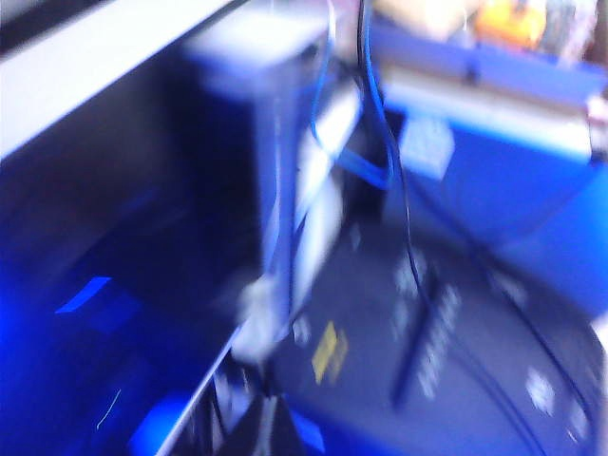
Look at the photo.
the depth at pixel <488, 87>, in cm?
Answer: 53.6 cm
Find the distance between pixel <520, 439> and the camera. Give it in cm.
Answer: 54.8 cm
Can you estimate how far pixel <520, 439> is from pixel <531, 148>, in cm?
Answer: 36.6 cm
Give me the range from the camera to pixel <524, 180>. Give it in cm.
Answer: 57.4 cm
